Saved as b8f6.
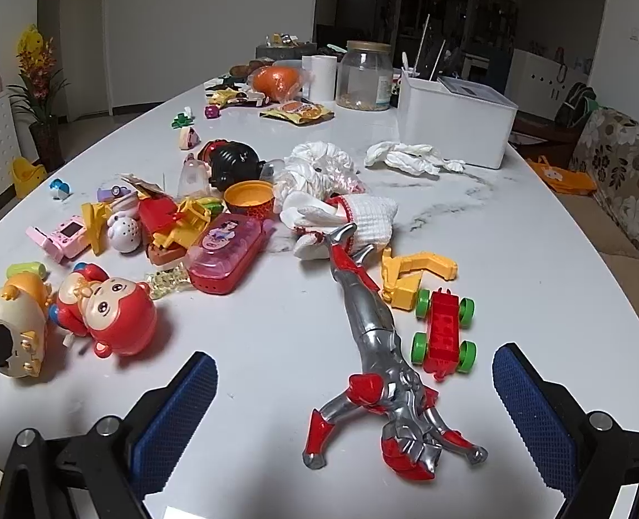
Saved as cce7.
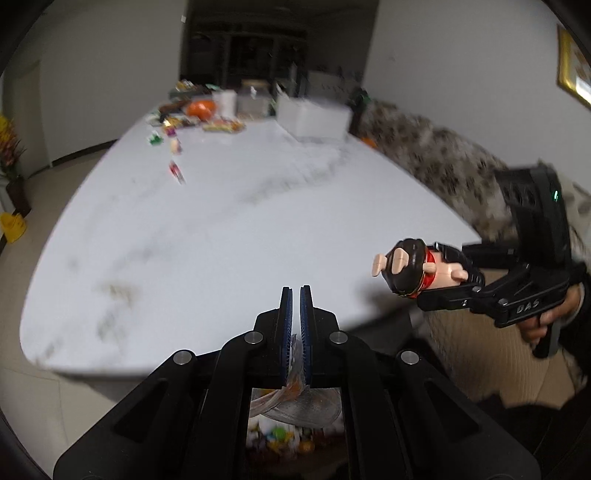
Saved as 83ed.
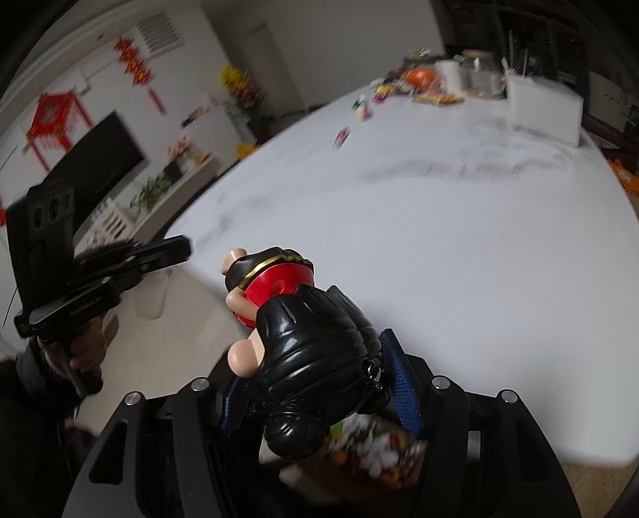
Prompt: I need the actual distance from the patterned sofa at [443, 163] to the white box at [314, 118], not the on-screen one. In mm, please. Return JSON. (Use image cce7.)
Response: {"value_mm": 1138}

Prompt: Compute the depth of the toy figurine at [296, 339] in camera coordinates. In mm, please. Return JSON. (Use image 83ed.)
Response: {"value_mm": 79}

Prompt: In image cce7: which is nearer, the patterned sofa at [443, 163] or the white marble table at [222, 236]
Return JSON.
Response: {"value": "white marble table"}

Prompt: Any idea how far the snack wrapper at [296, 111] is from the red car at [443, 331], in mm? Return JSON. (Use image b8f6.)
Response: {"value_mm": 496}

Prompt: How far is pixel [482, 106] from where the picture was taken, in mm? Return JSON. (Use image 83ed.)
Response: {"value_mm": 382}

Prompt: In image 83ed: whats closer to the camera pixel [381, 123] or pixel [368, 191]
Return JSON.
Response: {"value": "pixel [368, 191]"}

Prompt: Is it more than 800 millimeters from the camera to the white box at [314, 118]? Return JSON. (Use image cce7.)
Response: {"value": false}

